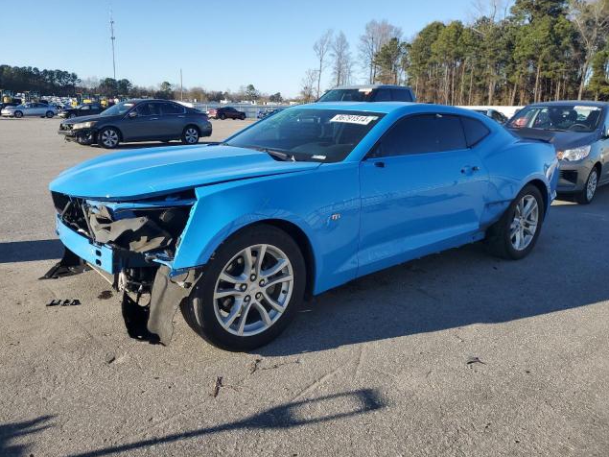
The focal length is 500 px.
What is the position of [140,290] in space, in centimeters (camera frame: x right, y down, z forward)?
(-103, 39, 315)

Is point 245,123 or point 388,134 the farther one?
point 245,123

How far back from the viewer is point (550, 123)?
30.9ft

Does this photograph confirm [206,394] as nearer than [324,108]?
Yes

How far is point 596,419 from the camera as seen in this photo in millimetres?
2688

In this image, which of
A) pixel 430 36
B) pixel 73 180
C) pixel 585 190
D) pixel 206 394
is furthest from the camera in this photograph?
pixel 430 36

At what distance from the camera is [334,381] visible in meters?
2.94

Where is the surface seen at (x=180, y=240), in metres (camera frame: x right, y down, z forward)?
(-0.71, 0.07, 2.86)

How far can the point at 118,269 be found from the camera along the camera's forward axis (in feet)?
10.1

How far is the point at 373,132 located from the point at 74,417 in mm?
2810

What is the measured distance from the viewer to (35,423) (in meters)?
2.48

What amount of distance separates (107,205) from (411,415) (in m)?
2.19

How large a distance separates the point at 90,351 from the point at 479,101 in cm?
6531

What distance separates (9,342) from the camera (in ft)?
10.7

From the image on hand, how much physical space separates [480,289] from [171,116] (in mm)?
14280

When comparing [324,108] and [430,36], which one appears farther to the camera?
[430,36]

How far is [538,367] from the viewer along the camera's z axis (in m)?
3.21

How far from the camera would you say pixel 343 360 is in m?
3.19

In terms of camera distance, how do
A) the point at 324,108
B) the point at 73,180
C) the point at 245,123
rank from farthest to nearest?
1. the point at 245,123
2. the point at 324,108
3. the point at 73,180

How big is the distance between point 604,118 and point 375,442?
875 centimetres

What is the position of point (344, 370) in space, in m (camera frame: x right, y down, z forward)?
(0.25, 0.87, 3.07)

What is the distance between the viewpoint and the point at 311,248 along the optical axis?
3416mm

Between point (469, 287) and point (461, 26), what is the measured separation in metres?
65.8
